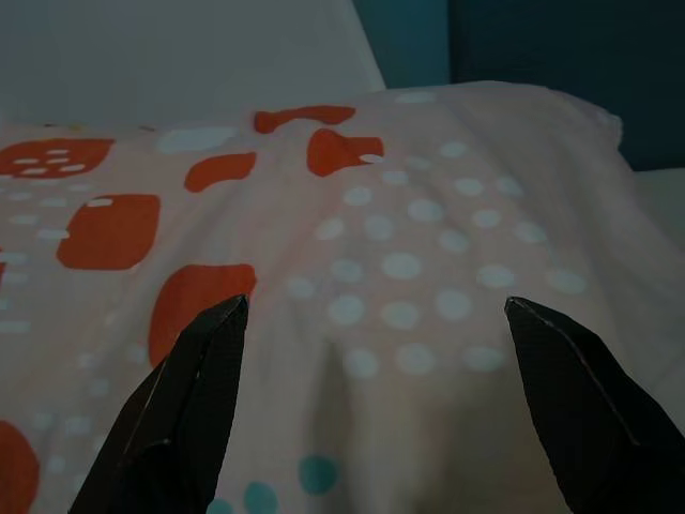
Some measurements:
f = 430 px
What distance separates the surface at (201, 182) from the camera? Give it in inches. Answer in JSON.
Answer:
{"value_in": 9.9}
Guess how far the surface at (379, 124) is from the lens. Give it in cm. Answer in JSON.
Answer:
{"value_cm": 26.2}
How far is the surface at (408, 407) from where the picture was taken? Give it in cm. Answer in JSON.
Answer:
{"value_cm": 15.9}
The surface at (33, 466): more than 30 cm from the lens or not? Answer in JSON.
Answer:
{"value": false}
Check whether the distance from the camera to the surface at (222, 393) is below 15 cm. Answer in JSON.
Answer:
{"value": true}
